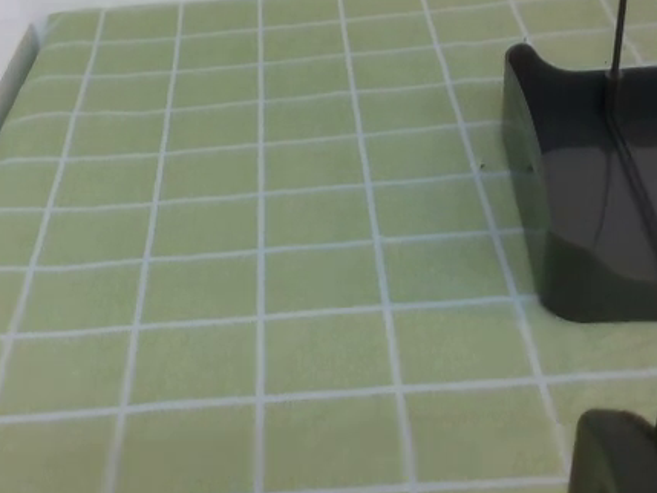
How far off is pixel column 181, row 216 from whoever took this picture? Answer in a sentence.
Measured from the camera, pixel column 181, row 216 is 0.400 m away.

What depth would a depth sensor at the camera report for pixel column 135, row 0? Answer in a sentence.
The z-distance from the camera to pixel column 135, row 0 is 0.561 m.

How far away does pixel column 11, row 17 sit from the point where this was shot? Answer in a sentence.
The range from the camera to pixel column 11, row 17 is 0.562 m.

What's the camera's distance to pixel column 372, row 233? Answer in a sentence.
The camera sees pixel column 372, row 233 at a depth of 0.385 m.

Between pixel column 340, row 303 and pixel column 354, row 80, which is nearer the lens? Answer in a sentence.
For pixel column 354, row 80 versus pixel column 340, row 303, closer to the camera is pixel column 340, row 303.

Estimate depth: pixel column 227, row 137. Answer in a sentence.
The distance from the camera to pixel column 227, row 137 comes out to 0.446 m.

